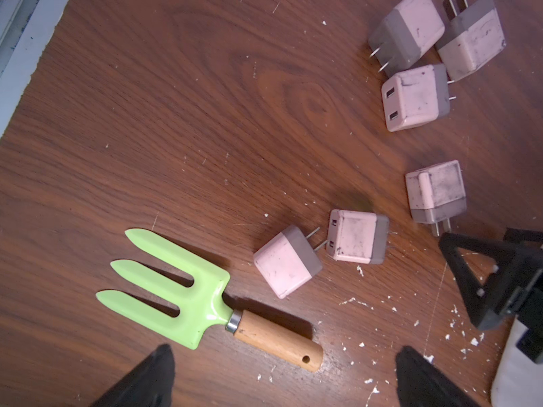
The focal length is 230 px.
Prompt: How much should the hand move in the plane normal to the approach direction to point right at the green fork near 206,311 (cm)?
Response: 6.2 to the left / 6.2 down

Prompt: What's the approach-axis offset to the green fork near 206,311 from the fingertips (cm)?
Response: 7.2

